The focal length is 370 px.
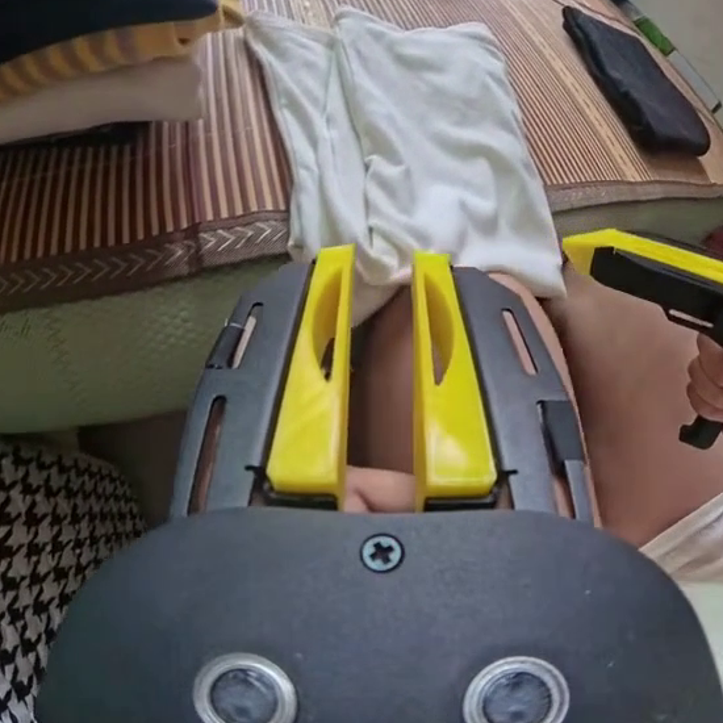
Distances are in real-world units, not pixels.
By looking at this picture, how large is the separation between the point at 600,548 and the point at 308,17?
18.81 inches

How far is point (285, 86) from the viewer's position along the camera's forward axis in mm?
245

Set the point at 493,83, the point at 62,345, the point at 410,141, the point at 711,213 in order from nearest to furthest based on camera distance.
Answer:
the point at 62,345
the point at 410,141
the point at 493,83
the point at 711,213

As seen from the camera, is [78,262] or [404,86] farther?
[404,86]

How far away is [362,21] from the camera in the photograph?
30.2 cm

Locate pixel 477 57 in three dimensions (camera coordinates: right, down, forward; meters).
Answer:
(0.150, -0.385, 0.351)

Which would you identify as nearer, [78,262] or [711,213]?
[78,262]

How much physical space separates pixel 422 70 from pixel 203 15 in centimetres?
29.4

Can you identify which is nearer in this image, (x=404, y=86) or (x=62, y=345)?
(x=62, y=345)

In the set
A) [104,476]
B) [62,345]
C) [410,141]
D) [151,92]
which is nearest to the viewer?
[151,92]

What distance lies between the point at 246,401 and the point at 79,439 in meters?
0.50

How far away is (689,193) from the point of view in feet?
1.49

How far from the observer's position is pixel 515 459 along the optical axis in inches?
2.76

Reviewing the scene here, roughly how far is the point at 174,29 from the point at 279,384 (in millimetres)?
177

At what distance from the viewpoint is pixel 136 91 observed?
0.518ft

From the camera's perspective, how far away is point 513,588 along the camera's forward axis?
5.0 cm

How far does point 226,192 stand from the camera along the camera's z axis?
23.3 centimetres

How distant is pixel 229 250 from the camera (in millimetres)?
230

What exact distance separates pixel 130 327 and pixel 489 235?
11.70 inches

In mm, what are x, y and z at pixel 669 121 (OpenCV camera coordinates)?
(561, -396, 418)

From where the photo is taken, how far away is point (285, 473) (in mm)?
71

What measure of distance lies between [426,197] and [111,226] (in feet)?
0.82

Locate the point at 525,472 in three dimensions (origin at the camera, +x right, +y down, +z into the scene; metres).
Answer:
(0.031, 0.023, 0.068)
